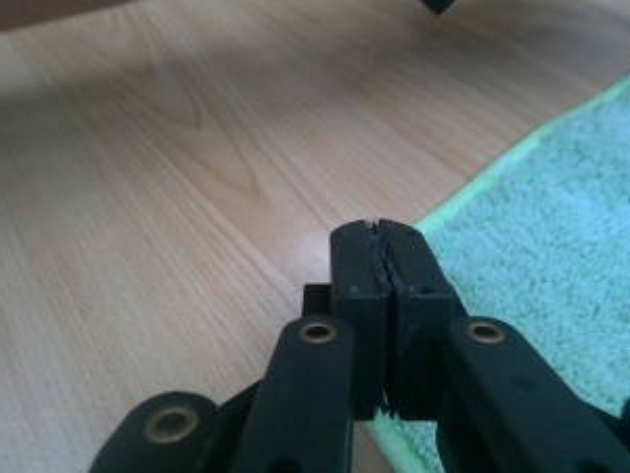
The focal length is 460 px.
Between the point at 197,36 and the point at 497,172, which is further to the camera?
the point at 197,36

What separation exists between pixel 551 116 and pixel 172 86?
0.144m

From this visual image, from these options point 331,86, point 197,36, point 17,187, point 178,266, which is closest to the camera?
point 178,266

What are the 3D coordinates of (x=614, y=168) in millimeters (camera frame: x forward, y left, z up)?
(144, -98, 22)

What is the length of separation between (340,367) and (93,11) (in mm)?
226

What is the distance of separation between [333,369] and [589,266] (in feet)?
0.321

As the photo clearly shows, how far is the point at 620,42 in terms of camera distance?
183 millimetres

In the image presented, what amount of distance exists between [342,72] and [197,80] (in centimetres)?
5.8

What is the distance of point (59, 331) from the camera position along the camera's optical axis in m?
0.124

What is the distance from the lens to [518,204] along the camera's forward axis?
13.8cm

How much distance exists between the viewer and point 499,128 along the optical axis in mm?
158

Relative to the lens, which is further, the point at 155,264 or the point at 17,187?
the point at 17,187

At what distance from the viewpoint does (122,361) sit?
11.8 cm

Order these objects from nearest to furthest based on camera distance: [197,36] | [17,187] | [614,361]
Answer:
[614,361], [17,187], [197,36]

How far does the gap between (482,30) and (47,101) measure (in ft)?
0.593

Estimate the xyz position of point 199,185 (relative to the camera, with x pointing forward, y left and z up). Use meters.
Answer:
(0.151, 0.038, 0.017)

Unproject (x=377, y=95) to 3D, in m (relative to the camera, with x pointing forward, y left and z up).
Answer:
(0.171, -0.024, 0.054)

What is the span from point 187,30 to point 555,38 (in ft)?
0.524

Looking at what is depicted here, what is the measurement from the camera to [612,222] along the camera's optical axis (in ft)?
0.435

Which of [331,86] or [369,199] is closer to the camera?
[369,199]

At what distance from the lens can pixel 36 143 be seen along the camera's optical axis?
0.545 feet

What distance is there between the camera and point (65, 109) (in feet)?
0.579

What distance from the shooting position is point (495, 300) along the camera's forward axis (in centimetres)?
12.1
